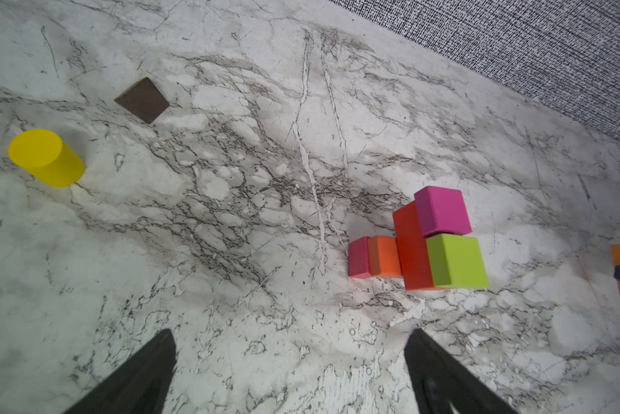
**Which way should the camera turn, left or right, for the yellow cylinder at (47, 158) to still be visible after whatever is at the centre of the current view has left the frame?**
left

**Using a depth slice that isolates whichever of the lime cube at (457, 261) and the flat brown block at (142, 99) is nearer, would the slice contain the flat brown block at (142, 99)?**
no

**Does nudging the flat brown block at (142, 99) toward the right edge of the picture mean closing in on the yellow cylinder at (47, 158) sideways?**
no

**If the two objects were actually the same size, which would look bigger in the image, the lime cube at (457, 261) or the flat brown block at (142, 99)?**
the lime cube

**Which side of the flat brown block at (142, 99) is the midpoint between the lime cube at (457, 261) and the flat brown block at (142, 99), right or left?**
right

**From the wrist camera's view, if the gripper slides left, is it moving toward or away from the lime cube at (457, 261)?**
away from

